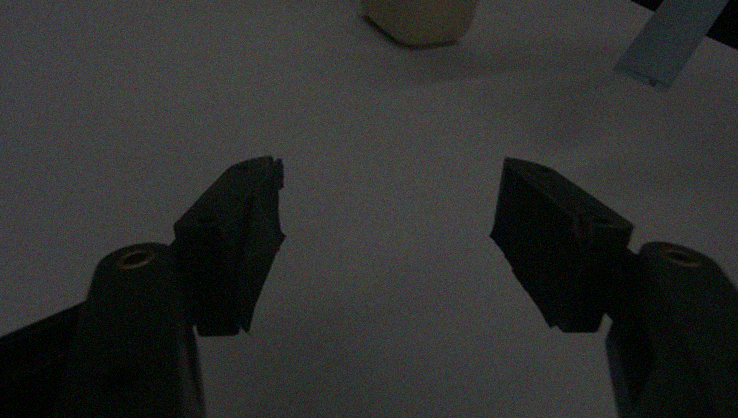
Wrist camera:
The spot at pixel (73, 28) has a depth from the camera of 24.1cm.
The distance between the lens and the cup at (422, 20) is 29.4cm.
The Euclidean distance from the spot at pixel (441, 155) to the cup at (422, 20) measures 13.5cm.
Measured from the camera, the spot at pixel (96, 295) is 6.1cm away.
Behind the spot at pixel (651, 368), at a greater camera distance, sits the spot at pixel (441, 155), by 15.9cm.
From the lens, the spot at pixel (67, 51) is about 22.4cm away.
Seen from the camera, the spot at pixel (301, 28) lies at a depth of 30.1cm.
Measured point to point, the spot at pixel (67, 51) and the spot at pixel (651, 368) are 30.5cm apart.
